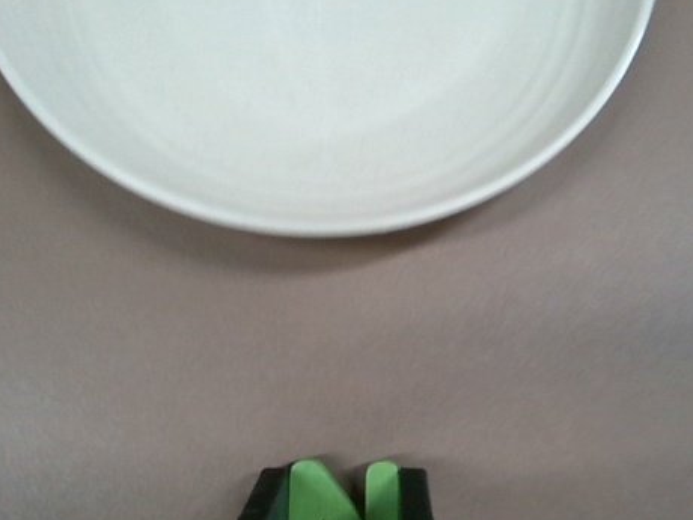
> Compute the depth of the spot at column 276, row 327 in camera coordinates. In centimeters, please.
16.9cm from the camera.
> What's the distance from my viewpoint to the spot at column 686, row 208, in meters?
Somewhere near 0.179m.
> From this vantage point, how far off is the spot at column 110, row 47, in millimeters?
Somewhere near 181mm.
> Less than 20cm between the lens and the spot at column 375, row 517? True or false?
true
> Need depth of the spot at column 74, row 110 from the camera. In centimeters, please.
About 16.3cm.
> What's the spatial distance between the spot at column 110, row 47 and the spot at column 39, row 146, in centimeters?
Around 3.7cm, point to point.
